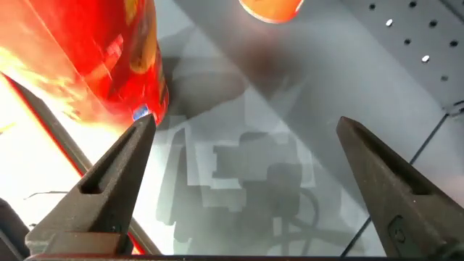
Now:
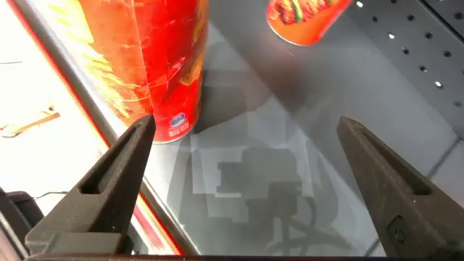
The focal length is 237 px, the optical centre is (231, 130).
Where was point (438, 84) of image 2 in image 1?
[425, 59]
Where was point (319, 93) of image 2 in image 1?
[299, 76]
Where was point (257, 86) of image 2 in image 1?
[230, 72]
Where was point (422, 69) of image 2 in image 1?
[407, 42]
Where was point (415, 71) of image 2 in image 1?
[400, 45]
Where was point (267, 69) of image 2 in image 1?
[241, 53]
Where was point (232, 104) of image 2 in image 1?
[204, 94]
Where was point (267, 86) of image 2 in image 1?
[242, 71]
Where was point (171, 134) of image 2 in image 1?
hidden
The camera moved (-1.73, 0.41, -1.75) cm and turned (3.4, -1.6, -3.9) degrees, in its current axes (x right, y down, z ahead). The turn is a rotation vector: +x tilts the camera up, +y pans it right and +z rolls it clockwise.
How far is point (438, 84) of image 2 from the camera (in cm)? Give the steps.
Match in image 1: (425, 59)
Lens distortion: small
With the camera's turn undone = (425, 59) rotated by (-3.4, 1.6, 3.9) degrees = (437, 86)
Shift in y = 86 - 84 = 2 px, too small to triangulate
Depth by eye ≈ 27.7 cm
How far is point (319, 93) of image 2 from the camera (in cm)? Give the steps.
Match in image 1: (299, 76)
Lens distortion: small
With the camera's turn undone = (299, 76) rotated by (-3.4, 1.6, 3.9) degrees = (308, 95)
Shift in x = 308 - 319 = -11 px
Pixels from centre = 308 - 231 = 77 px
Depth = (focal length * move right - pixels from centre * move ahead) / shift = (237 * (-1.73) - 77 * (-1.75)) / (-11) = (-410.01 - (-134.75)) / (-11) = -275.26 / (-11) = 25.0 cm
